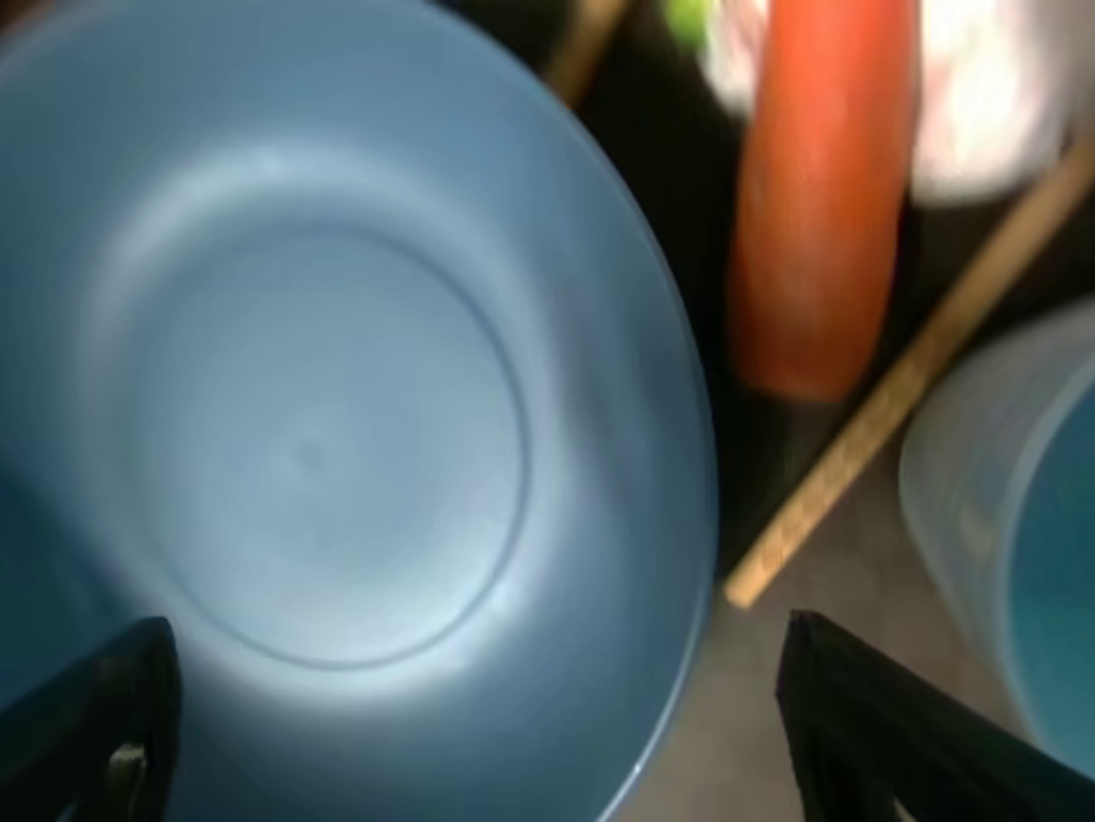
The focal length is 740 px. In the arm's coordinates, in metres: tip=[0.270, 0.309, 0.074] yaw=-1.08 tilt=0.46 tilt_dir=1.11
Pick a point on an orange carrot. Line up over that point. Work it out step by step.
Orange carrot: at (817, 206)
Going straight down, the gripper lands at: (579, 545)
Offset right in the image ≈ 0.045 m
Offset up in the image ≈ 0.069 m
Image right, in the arm's axes = (cos(yaw), sin(yaw)) = (cos(-1.08), sin(-1.08)) = (0.471, -0.882)
Image up, in the arm's axes = (-sin(yaw), cos(yaw)) = (0.882, 0.471)
Move = offset right * image right + offset up * image up = 0.045 * (0.471, -0.882) + 0.069 * (0.882, 0.471) = (0.082, -0.007) m
Target = tip + move = (0.270, 0.309) + (0.082, -0.007) = (0.352, 0.302) m
Distance to move = sqrt(0.082^2 + (-0.007)^2) = 0.082 m
Lined up before the move (within 0.02 m)? 0.082 >= 0.02, so no
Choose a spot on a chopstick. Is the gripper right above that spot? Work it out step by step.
Chopstick: at (927, 364)
Going straight down, the gripper lands at: (579, 545)
Offset right in the image ≈ 0.069 m
Offset up in the image ≈ 0.042 m
Image right, in the arm's axes = (cos(yaw), sin(yaw)) = (cos(-1.08), sin(-1.08)) = (0.471, -0.882)
Image up, in the arm's axes = (-sin(yaw), cos(yaw)) = (0.882, 0.471)
Move = offset right * image right + offset up * image up = 0.069 * (0.471, -0.882) + 0.042 * (0.882, 0.471) = (0.070, -0.041) m
Target = tip + move = (0.270, 0.309) + (0.070, -0.041) = (0.340, 0.268) m
Distance to move = sqrt(0.070^2 + (-0.041)^2) = 0.081 m
Lined up (within 0.02 m)? 0.081 >= 0.02, so no
